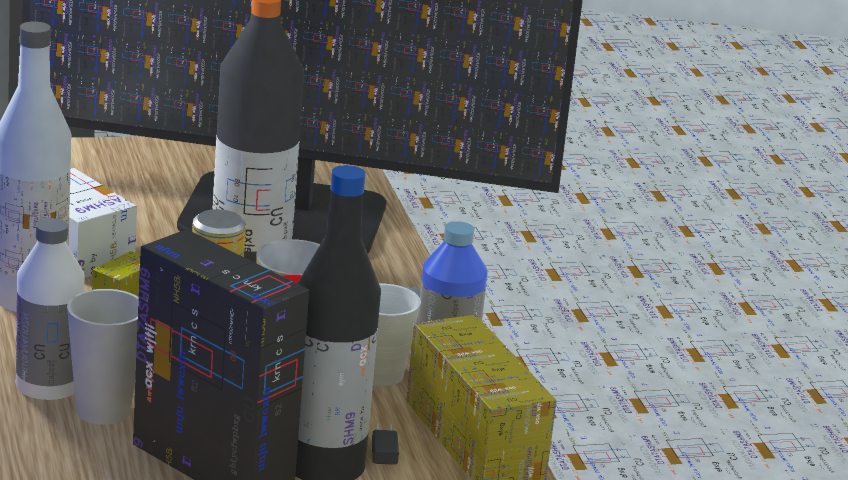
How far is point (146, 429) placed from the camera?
85.76 inches

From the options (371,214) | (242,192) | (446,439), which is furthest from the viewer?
(371,214)

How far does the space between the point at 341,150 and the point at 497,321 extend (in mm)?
1687

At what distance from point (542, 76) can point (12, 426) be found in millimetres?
716

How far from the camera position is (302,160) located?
2647 mm

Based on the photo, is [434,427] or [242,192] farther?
[242,192]

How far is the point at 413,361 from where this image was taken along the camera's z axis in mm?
2289

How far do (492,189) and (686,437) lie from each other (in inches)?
39.34

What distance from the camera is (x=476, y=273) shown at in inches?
92.09

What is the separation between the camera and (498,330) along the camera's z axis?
4246 mm

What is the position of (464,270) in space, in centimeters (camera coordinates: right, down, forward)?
(4.0, 3.0, 233.3)

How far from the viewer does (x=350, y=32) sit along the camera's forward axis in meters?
2.563

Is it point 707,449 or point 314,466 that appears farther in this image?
point 707,449

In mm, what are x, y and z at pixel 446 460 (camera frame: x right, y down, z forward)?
(21, 210, 2224)

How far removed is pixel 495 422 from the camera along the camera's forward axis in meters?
2.147

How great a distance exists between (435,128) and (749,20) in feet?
10.947

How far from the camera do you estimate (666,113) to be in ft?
17.252
